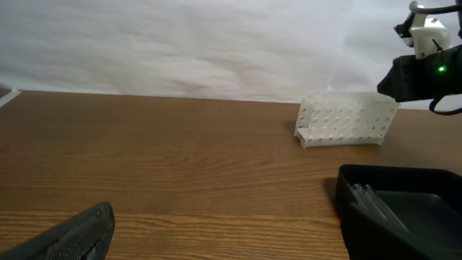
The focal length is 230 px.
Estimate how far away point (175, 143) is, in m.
0.45
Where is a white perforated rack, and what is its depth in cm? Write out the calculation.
Pixel: (346, 120)
Opposite edges: (297, 121), (393, 116)
Size in the image = √((393 − 297)² + (121 − 116)²) = 96 px
Real size ≈ 18.4 cm
Depth = focal length × real size ÷ size in the image = 230 × 18.4 ÷ 96 = 44.1 cm
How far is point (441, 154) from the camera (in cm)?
46.4
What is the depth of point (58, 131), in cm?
46.1
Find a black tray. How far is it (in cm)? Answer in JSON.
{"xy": [433, 180], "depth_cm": 34.7}
